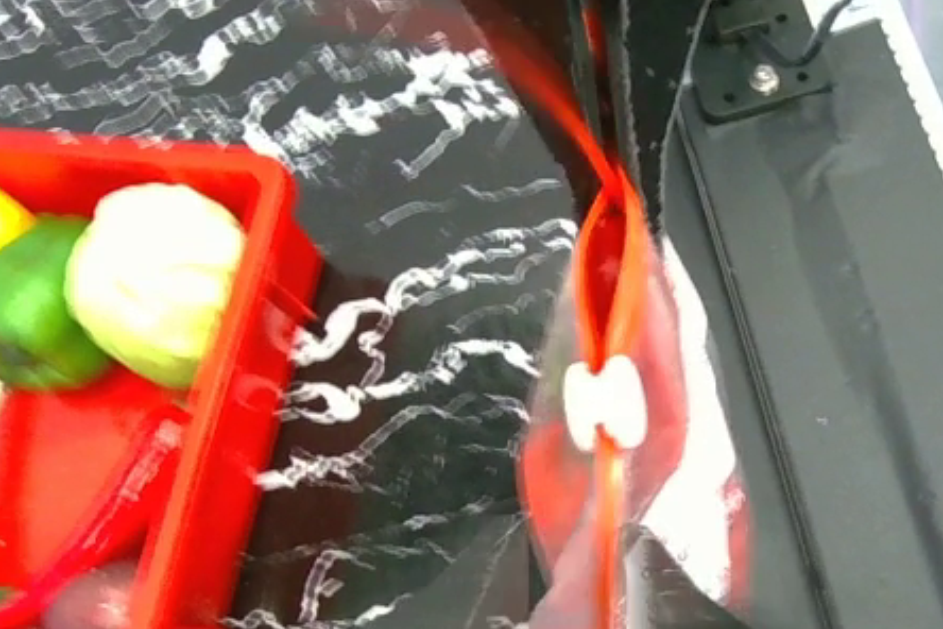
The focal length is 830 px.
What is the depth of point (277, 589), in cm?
43.0
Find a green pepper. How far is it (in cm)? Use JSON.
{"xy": [7, 317], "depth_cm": 41.1}
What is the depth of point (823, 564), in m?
0.388
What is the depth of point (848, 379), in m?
0.406
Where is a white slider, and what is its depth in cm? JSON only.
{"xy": [606, 400], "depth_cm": 15.0}
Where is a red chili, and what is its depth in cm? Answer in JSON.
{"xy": [119, 517], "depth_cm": 41.3}
